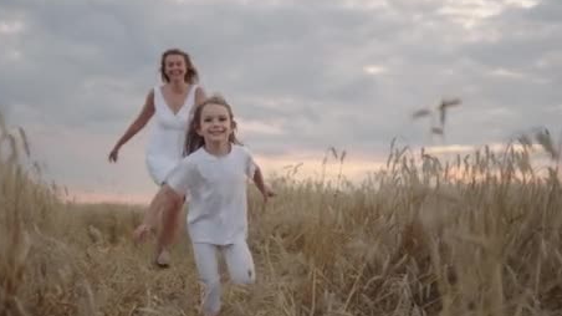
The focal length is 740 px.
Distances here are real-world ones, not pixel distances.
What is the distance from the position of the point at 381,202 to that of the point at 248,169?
1.51 m

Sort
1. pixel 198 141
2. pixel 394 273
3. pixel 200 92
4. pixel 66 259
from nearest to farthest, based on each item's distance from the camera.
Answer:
pixel 66 259
pixel 394 273
pixel 198 141
pixel 200 92

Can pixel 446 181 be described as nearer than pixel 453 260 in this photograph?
No

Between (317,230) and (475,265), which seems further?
(317,230)

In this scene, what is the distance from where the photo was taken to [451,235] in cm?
239

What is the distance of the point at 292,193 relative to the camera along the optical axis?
27.0 ft

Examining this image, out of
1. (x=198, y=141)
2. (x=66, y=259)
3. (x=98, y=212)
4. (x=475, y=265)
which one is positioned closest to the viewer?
(x=475, y=265)

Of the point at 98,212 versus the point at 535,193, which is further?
the point at 98,212

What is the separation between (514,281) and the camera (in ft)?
10.9

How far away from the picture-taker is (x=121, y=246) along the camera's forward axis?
22.2 feet

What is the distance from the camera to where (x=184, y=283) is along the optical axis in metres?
4.88

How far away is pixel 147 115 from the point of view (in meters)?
6.75

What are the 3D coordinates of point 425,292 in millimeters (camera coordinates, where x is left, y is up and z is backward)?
(-718, -669, -3725)

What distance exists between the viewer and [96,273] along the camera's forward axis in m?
4.30

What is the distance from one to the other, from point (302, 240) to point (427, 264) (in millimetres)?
2752

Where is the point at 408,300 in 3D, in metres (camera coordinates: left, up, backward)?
(-0.60, -0.68, -3.56)

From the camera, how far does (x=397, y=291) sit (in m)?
3.70

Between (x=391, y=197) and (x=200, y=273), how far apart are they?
1350 millimetres

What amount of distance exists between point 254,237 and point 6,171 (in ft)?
14.5

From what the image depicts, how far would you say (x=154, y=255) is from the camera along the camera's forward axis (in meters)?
5.83

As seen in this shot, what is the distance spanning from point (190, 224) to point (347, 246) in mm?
905

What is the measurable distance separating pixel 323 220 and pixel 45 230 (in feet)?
7.98

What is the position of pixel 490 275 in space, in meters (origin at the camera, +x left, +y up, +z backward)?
(-0.79, -0.44, -2.82)
